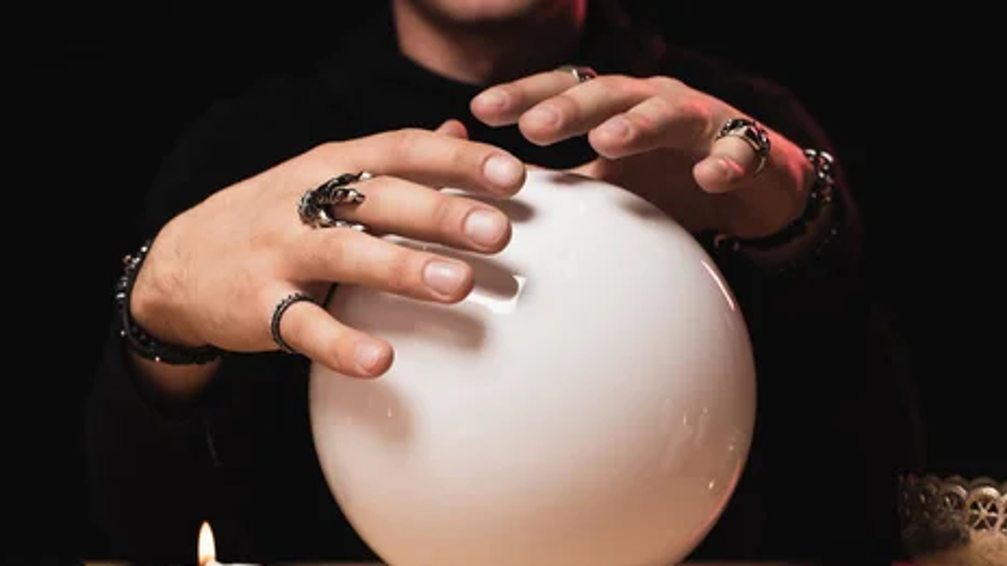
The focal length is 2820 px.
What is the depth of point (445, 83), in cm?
163.4
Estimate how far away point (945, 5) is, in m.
1.91
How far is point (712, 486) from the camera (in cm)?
124.1
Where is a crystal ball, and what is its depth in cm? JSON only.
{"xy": [547, 404], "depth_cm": 118.3}
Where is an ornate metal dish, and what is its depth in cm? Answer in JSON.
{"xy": [986, 543], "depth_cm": 128.5}
